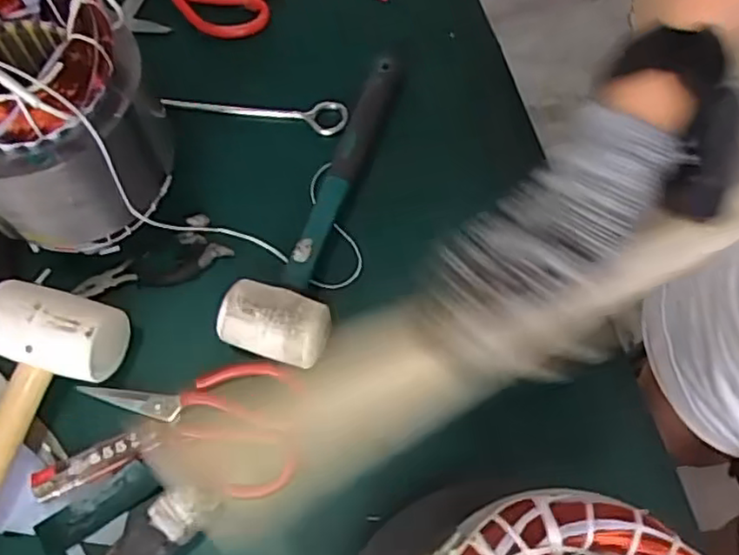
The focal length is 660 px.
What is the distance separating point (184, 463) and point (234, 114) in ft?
0.944

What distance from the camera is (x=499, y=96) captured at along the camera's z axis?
0.604 m

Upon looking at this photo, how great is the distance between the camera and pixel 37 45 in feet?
1.483

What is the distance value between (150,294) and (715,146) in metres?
0.384

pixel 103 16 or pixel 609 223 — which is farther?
pixel 103 16

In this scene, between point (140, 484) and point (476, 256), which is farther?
point (140, 484)

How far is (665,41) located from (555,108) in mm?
1165

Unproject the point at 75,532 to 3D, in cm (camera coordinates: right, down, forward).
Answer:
(-19.1, 16.6, 43.1)

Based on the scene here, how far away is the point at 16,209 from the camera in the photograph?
0.432 m

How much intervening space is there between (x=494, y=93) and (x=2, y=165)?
0.403 m

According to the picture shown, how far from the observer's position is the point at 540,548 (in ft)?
0.902

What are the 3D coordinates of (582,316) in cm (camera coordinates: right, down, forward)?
(10.5, 1.9, 32.9)

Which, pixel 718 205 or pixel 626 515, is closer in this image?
pixel 626 515

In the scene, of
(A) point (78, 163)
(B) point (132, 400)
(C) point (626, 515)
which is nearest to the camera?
(C) point (626, 515)

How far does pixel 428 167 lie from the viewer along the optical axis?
616 millimetres

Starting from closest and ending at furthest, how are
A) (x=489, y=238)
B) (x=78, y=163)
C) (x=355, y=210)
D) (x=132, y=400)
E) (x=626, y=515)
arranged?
1. (x=626, y=515)
2. (x=489, y=238)
3. (x=78, y=163)
4. (x=132, y=400)
5. (x=355, y=210)

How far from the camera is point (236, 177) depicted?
0.556 m

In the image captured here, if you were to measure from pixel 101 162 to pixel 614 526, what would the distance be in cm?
35.5

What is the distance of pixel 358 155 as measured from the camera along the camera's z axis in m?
0.531

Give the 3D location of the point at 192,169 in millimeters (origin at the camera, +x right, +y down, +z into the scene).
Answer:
(-147, -90, 551)

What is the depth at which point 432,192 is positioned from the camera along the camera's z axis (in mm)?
626

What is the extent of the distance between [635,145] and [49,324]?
36.8cm

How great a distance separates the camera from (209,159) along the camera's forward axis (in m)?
0.555
